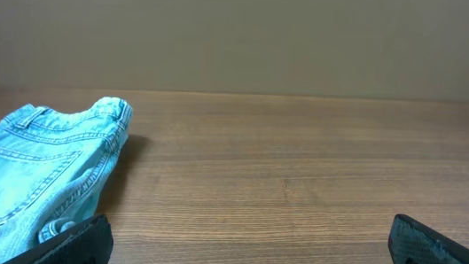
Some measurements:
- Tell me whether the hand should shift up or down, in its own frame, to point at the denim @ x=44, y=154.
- down
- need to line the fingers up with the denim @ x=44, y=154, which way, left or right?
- left
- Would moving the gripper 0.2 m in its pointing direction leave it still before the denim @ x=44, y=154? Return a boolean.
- true
